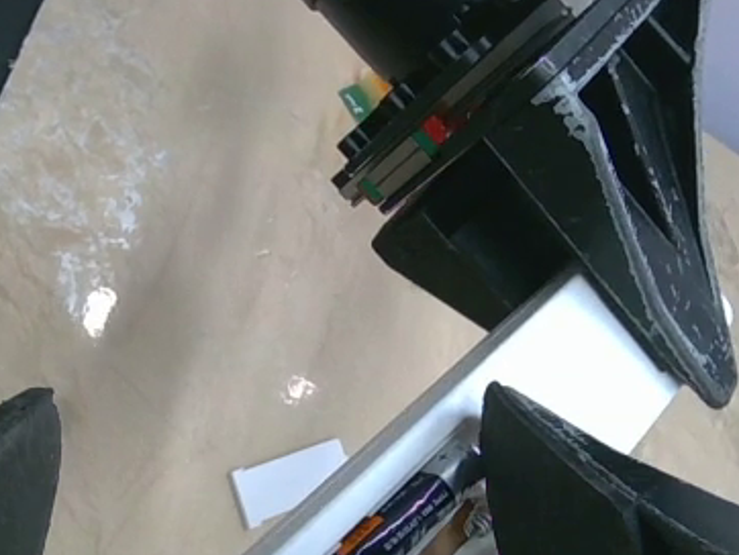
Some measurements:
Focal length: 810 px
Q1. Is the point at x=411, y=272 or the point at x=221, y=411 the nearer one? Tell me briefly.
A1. Going with the point at x=411, y=272.

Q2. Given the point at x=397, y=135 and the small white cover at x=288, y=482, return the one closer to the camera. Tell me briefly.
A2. The point at x=397, y=135 is nearer.

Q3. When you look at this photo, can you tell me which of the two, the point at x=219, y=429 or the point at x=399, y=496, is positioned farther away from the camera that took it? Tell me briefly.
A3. The point at x=219, y=429 is deeper.

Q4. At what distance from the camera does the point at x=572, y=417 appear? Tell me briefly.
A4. Maybe 16.6cm.

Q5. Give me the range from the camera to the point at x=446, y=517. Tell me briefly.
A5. I'd estimate 14.5cm.

